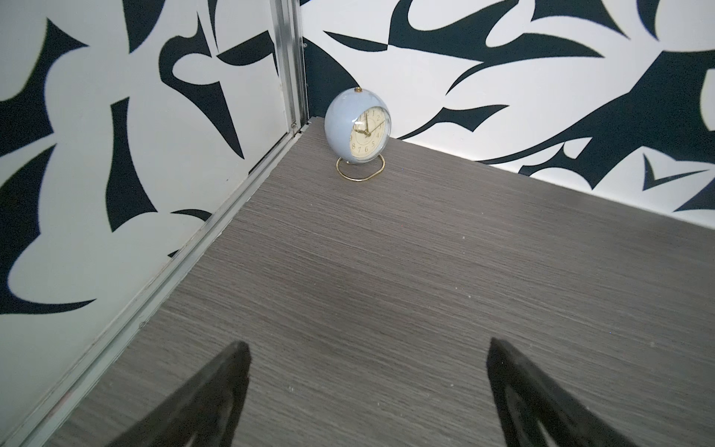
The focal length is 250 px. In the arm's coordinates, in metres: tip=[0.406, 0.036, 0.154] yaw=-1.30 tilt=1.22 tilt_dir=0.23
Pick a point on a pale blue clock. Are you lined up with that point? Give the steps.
Pale blue clock: pixel (358, 131)
Where the gripper would land if lowered straight down: (345, 412)
Gap right in the picture ≈ -0.001 m
Gap up in the picture ≈ 0.255 m
Picture right, in the arm's axes = (cos(yaw), sin(yaw)) = (cos(-1.30), sin(-1.30)) = (0.267, -0.964)
Picture up, in the arm's axes = (-sin(yaw), cos(yaw)) = (0.964, 0.267)
Move = gap right * picture right + gap up * picture up = -0.001 * (0.267, -0.964) + 0.255 * (0.964, 0.267) = (0.246, 0.069) m
New position = tip + move = (0.406, 0.036) + (0.246, 0.069) = (0.652, 0.105) m
Length of the move = sqrt(0.246^2 + 0.069^2) = 0.255 m
Lined up (within 0.02 m)? 0.255 >= 0.02, so no
